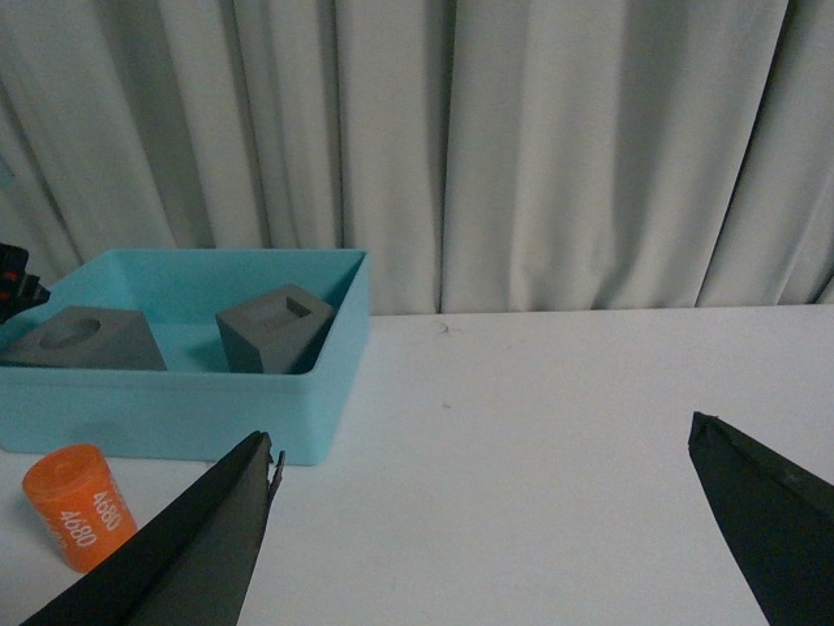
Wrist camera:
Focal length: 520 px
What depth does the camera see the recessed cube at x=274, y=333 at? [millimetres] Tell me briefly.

476 millimetres or so.

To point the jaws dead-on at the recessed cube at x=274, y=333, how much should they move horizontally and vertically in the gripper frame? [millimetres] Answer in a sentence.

Move the gripper 141 millimetres left and 180 millimetres down.

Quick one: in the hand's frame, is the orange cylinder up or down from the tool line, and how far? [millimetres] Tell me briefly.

188 millimetres down in the tool frame.

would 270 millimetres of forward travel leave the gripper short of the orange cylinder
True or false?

False.

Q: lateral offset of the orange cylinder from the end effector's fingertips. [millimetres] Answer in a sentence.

I'd say 230 millimetres left.

